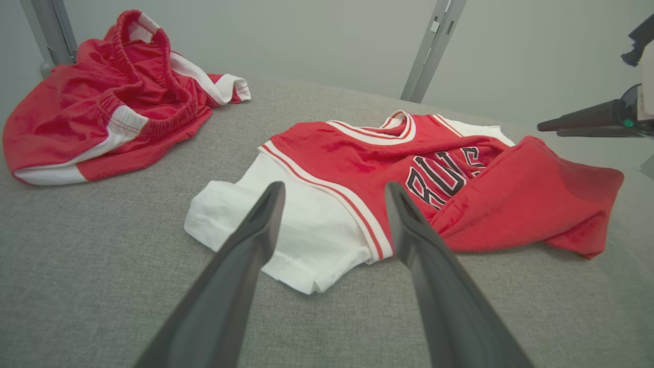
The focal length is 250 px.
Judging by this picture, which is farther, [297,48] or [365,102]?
[297,48]

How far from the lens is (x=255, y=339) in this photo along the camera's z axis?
5.99 inches

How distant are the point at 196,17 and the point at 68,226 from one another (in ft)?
2.21

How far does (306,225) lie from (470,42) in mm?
792

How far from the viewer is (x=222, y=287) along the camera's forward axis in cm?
6.4

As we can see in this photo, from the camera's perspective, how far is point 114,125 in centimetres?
20.1

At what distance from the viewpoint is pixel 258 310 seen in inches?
6.37

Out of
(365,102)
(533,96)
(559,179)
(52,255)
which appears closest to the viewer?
(52,255)

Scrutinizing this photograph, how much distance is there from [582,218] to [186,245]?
344 mm

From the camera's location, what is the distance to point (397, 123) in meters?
0.35

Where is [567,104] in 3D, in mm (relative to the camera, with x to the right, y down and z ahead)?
(817, -244, 807)

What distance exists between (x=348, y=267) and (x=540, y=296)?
0.17 m

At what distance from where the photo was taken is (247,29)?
0.67m

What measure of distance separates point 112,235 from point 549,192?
384mm

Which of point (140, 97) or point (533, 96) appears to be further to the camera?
point (533, 96)

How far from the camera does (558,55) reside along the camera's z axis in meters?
0.72

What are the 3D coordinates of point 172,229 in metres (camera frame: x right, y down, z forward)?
(-0.115, 0.040, 0.185)

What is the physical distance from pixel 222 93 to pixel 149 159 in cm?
12.7

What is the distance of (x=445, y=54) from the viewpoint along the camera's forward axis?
0.72 metres

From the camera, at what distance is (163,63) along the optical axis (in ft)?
0.94

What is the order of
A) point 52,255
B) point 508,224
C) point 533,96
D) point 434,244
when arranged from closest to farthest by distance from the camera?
point 434,244 → point 52,255 → point 508,224 → point 533,96

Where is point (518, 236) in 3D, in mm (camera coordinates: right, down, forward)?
(171, 54, 216)

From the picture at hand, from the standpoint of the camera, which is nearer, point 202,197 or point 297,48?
point 202,197
